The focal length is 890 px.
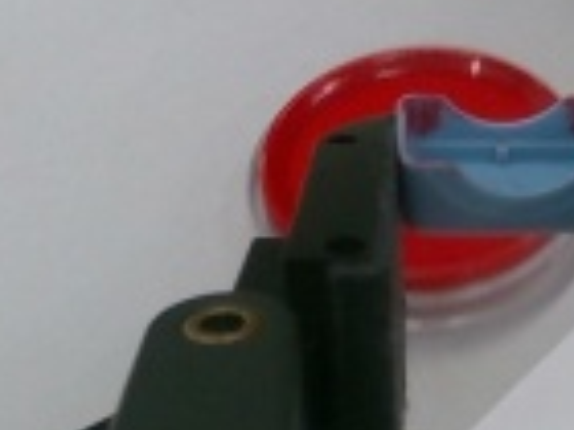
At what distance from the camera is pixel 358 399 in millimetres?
81

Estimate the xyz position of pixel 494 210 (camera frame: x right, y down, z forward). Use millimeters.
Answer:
(25, -1, 104)

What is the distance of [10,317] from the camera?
211 millimetres

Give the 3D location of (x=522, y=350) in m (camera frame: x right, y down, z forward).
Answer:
(0.050, 0.028, 0.181)

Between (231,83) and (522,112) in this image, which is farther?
(231,83)

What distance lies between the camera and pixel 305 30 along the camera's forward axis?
264 millimetres

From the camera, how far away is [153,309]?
20.5 centimetres

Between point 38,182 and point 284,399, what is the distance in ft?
0.602

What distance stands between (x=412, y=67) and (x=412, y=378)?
0.273 feet

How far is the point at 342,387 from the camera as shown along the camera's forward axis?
8.1 centimetres

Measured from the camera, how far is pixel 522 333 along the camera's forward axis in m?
0.183

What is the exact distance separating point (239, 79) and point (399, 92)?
0.052m

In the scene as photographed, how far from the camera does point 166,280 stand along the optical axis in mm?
210

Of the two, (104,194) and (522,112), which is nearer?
(522,112)

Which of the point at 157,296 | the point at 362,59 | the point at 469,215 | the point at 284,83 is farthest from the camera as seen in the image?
the point at 284,83

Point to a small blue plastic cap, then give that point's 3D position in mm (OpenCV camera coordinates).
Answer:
(514, 165), at (28, -6, 105)

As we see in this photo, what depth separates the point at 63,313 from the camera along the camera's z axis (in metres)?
0.209
